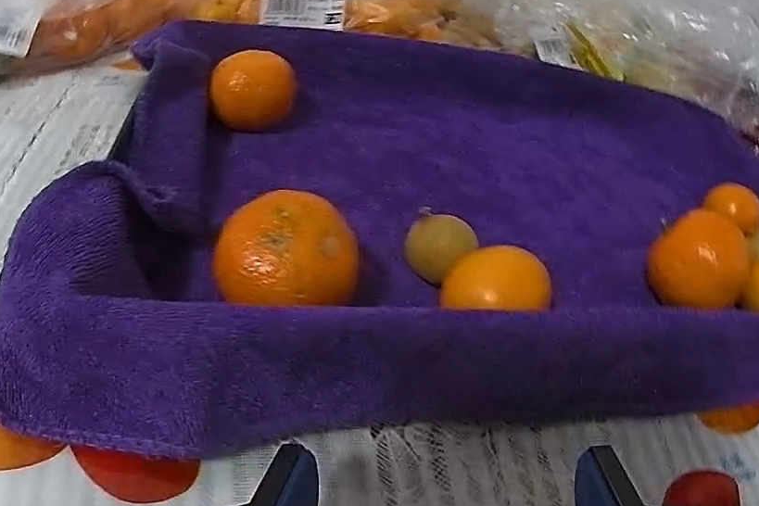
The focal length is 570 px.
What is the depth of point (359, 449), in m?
0.15
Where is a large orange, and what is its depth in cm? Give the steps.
Position in the image: (288, 248)
Endpoints: (214, 247), (357, 247)
Size in the image = 357 - 214 = 143 px
True size ≈ 4.0 cm
Depth = focal length * true size / size in the image = 570 * 4.0 / 143 = 15.9 cm
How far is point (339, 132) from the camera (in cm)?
25.6
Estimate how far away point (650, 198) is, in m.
0.29
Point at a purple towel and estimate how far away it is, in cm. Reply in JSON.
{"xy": [113, 344], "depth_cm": 11.4}
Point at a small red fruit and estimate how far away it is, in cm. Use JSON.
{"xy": [705, 495], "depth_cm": 13.9}
